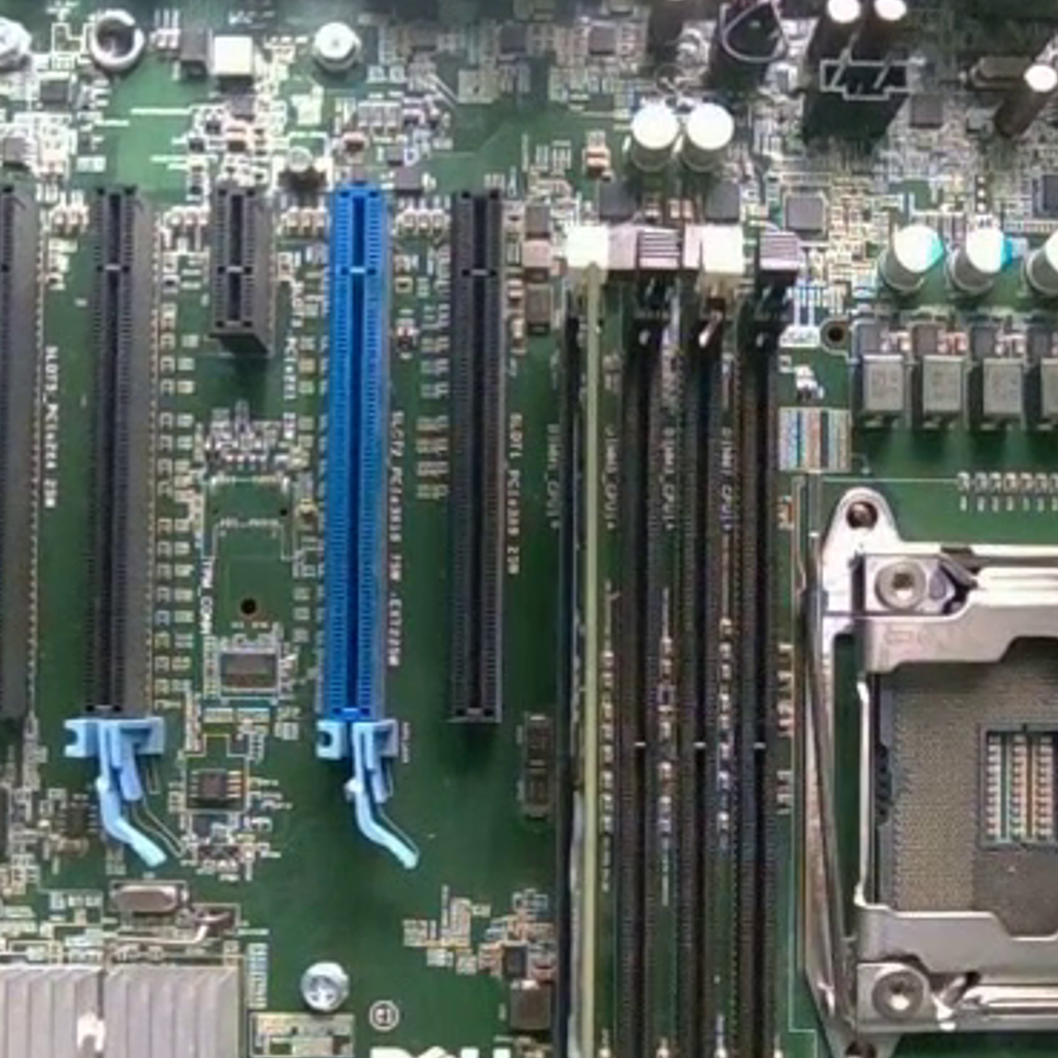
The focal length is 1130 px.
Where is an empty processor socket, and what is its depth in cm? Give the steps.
Pixel: (1025, 778)
Endpoints: (1025, 551), (1025, 1030)
Apparent size = 1030 - 551 = 479 px
True size ≈ 8.3 cm
Depth = focal length · true size / apparent size = 1130 · 8.3 / 479 = 19.6 cm
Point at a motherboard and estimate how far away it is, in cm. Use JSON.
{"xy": [253, 907], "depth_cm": 19.6}
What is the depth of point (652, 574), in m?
0.196
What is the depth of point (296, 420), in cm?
19.8
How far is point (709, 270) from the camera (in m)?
0.180
